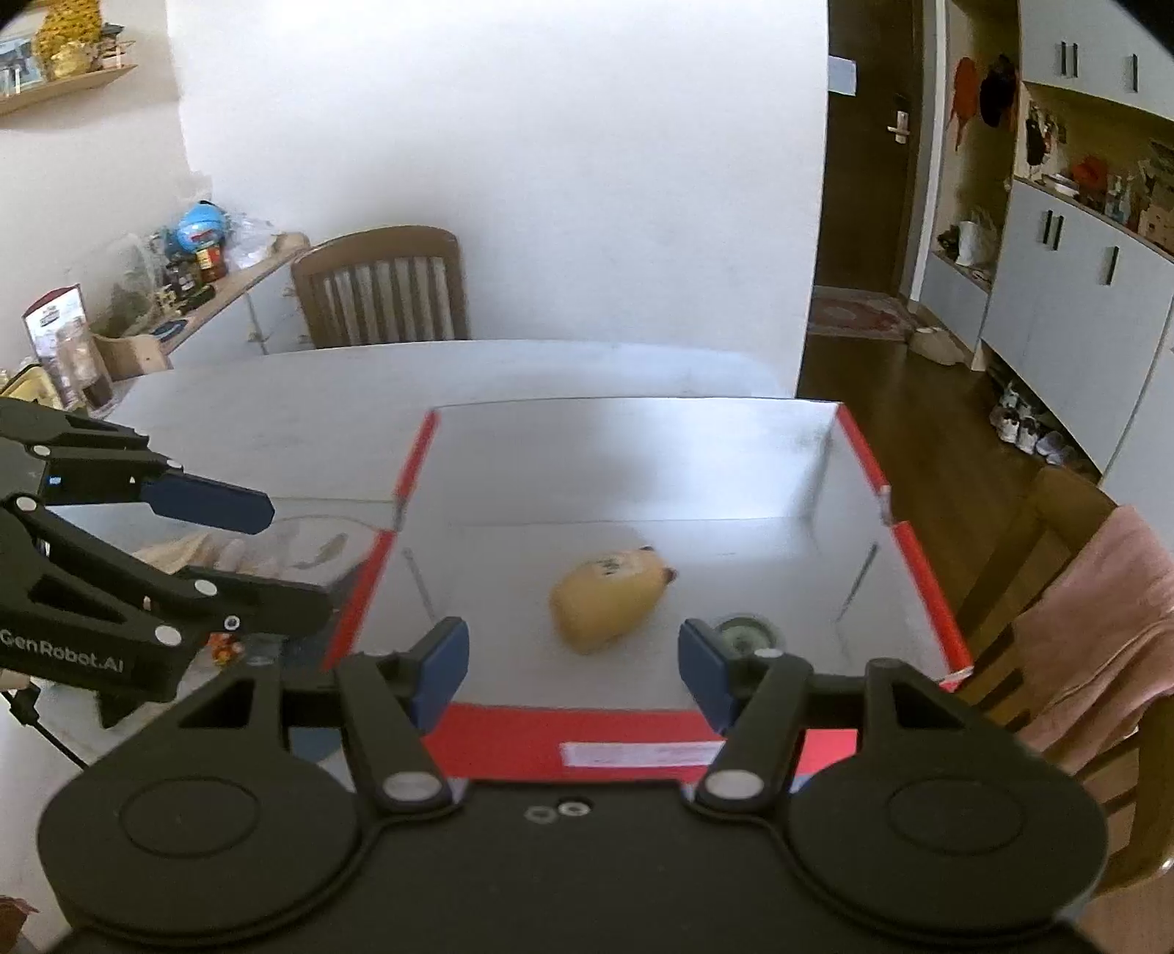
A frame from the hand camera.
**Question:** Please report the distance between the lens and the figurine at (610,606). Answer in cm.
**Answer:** Approximately 30.4cm.

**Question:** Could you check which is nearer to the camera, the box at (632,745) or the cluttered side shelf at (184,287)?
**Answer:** The box.

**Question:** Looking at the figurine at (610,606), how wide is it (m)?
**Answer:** Approximately 0.051m.

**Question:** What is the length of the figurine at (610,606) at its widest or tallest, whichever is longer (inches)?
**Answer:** Approximately 3.0in.

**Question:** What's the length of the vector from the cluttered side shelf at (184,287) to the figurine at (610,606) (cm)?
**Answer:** Approximately 127.7cm.

